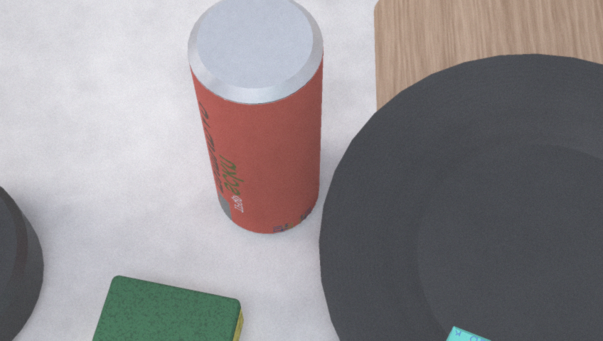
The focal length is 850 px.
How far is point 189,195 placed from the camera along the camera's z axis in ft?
1.468

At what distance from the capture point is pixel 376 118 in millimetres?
448

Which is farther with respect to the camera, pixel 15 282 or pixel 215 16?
pixel 15 282

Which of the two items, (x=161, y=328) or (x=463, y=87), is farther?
(x=463, y=87)

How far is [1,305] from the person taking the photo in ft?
1.267

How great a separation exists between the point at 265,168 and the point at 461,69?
0.149 metres

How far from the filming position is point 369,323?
40.1cm

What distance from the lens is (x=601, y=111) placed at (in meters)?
0.456

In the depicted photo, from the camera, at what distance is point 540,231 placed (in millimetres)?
432

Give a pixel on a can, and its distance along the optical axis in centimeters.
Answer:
(260, 109), 32.4 centimeters

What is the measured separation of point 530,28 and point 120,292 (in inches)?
10.86

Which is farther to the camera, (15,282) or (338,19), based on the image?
(338,19)

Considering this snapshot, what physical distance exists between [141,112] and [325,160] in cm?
10.6

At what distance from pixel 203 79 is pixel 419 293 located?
16.2 centimetres

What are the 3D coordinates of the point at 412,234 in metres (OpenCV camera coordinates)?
(0.056, 0.032, 0.430)

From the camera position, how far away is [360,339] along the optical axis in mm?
395

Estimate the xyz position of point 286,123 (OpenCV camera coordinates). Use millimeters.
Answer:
(-6, -19, 340)

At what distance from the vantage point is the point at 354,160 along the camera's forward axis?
0.438 metres
